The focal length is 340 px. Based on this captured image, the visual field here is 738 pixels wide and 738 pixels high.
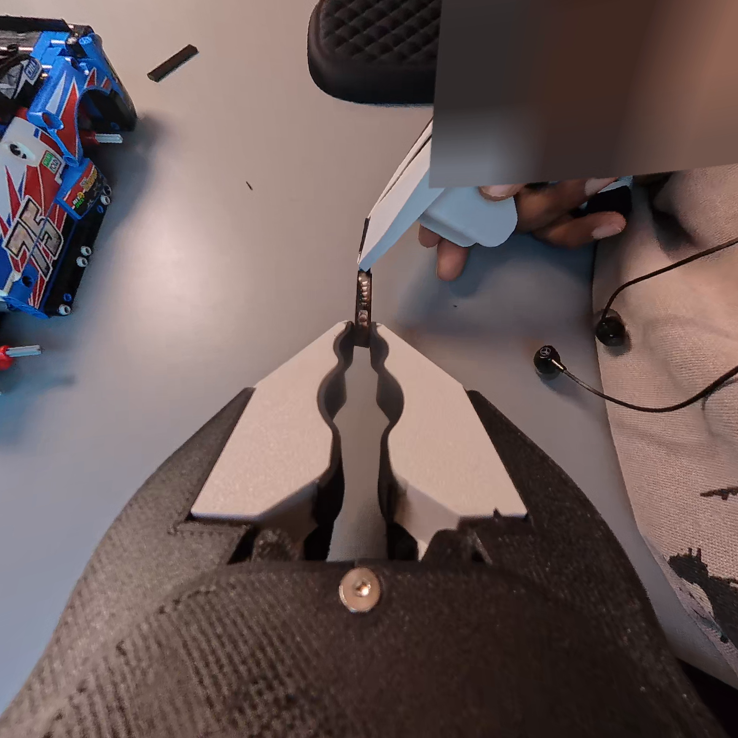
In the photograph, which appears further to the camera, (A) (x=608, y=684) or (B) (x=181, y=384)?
(B) (x=181, y=384)

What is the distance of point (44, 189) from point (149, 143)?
0.087 m

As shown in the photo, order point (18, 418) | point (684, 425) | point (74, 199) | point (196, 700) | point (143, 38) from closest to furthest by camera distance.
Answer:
point (196, 700)
point (684, 425)
point (18, 418)
point (74, 199)
point (143, 38)

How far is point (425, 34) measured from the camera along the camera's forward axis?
25.1 centimetres

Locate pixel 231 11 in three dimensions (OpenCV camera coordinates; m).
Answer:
(-0.123, -0.319, 0.289)

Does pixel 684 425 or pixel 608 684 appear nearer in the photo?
pixel 608 684

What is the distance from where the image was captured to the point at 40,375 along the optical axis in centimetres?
17.7

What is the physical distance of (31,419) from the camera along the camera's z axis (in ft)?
0.554

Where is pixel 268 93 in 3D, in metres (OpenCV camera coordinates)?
(-0.079, -0.214, 0.255)

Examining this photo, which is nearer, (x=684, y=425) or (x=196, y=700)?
(x=196, y=700)

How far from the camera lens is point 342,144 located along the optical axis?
24.0 cm

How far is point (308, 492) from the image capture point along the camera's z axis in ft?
0.226

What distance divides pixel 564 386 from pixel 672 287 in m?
0.064

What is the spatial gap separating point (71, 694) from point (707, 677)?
0.210 metres

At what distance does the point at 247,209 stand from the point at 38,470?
7.15 inches

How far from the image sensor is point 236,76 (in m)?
0.261

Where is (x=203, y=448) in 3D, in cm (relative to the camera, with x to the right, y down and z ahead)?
(-3.8, 1.8, 7.7)

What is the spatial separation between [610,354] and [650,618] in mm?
160

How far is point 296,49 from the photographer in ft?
0.897

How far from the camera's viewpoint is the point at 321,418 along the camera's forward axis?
0.283 ft

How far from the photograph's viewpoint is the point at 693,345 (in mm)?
143

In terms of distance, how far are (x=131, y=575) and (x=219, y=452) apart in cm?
2.6

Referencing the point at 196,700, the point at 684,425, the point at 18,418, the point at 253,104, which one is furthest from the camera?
the point at 253,104
